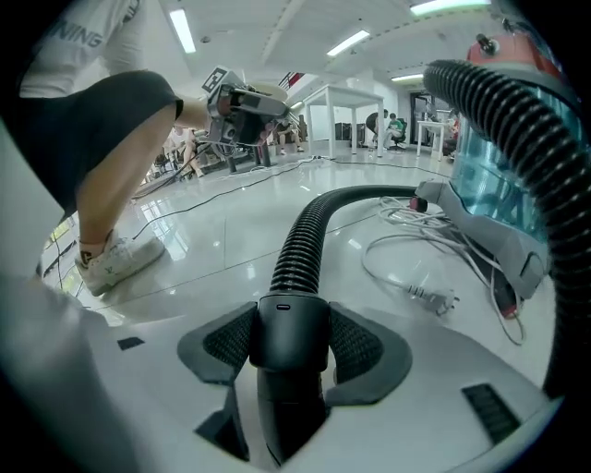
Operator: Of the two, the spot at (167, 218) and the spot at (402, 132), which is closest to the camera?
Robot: spot at (167, 218)
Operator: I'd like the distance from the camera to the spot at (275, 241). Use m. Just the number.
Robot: 0.296
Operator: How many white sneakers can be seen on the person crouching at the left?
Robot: One
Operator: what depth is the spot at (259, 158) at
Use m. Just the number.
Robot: 1.732
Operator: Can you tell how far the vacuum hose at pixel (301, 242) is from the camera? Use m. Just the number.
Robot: 0.117
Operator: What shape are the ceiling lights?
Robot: They are long, narrow strips.
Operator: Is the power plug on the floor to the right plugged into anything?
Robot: No, it is unplugged and lying loose on the floor.
